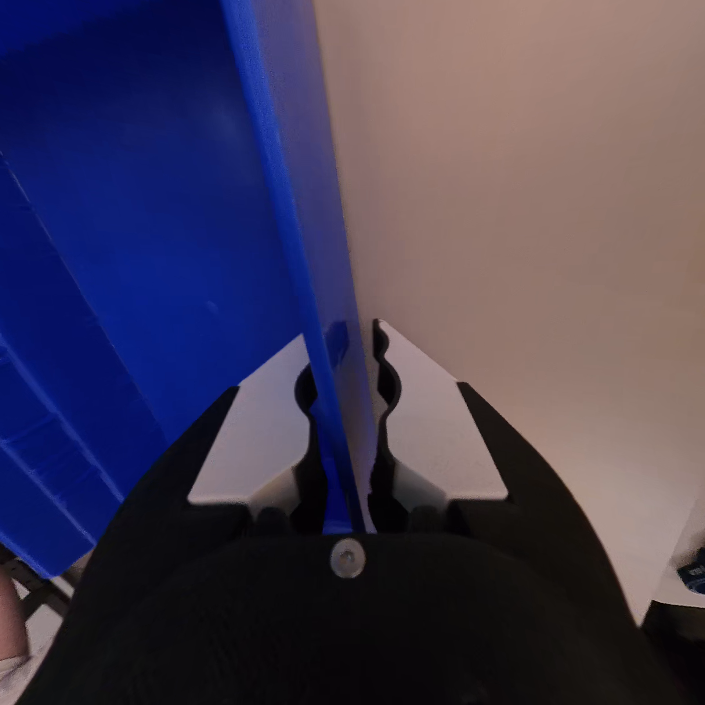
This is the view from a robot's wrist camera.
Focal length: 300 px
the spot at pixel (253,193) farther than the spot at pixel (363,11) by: 0.035 meters.
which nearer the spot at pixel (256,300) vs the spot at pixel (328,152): The spot at pixel (328,152).
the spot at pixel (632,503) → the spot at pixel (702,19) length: 0.250 meters.
